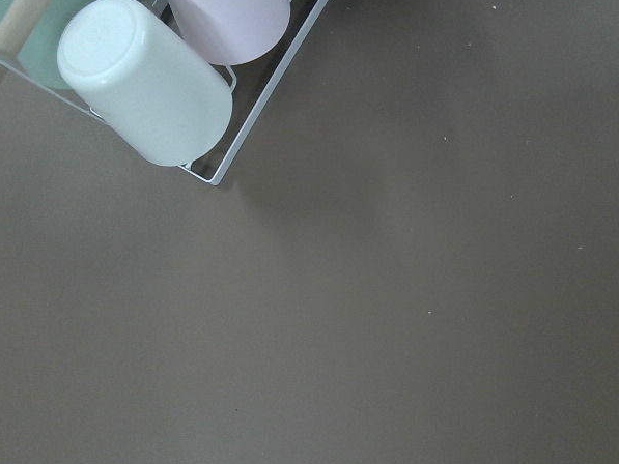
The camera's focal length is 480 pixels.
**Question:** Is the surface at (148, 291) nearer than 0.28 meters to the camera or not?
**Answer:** Nope.

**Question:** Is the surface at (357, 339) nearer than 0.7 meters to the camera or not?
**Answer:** Yep.

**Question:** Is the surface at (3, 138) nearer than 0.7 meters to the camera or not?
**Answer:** Yep.

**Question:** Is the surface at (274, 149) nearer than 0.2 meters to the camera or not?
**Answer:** Nope.

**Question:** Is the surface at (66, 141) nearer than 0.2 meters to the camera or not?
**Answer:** Nope.

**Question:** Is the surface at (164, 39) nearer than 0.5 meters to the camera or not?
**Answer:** Yep.

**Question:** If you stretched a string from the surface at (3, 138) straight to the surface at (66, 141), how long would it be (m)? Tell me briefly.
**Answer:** approx 0.062 meters

